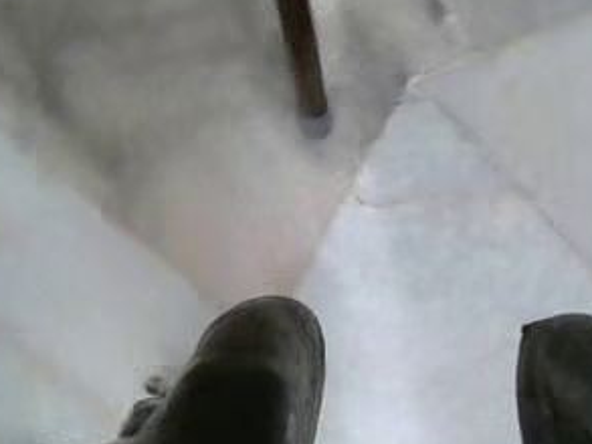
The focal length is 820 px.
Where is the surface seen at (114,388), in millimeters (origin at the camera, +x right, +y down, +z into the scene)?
(-137, 126, 615)

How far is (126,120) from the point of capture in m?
0.615

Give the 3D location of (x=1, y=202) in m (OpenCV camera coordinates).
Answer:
(-0.216, -0.013, 0.616)

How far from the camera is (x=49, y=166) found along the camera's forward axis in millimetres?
615

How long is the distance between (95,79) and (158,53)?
0.050m

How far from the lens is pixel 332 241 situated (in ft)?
2.018

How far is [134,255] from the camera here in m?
0.615

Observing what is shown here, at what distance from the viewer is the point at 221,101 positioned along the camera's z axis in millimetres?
613

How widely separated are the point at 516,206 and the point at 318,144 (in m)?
0.158

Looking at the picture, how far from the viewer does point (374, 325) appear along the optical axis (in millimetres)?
616

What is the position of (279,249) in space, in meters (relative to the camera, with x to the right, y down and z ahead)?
(-0.013, 0.021, 0.615)

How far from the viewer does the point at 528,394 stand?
9.1cm

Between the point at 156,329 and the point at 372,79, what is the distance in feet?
0.811

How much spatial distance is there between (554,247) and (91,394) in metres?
0.370

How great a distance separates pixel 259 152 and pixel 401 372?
0.652ft

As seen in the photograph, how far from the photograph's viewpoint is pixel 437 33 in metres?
0.613

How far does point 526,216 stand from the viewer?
61.5cm

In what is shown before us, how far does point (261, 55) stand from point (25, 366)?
290 mm
